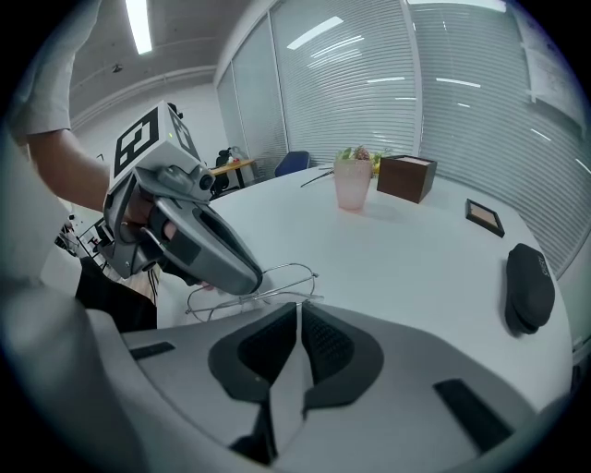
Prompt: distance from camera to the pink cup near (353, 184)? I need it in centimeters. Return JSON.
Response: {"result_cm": 24.8}

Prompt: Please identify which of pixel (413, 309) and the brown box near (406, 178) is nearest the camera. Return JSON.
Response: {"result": "pixel (413, 309)"}

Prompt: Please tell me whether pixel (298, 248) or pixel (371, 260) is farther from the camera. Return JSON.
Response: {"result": "pixel (298, 248)"}

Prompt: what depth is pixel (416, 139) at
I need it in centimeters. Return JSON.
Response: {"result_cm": 48.6}

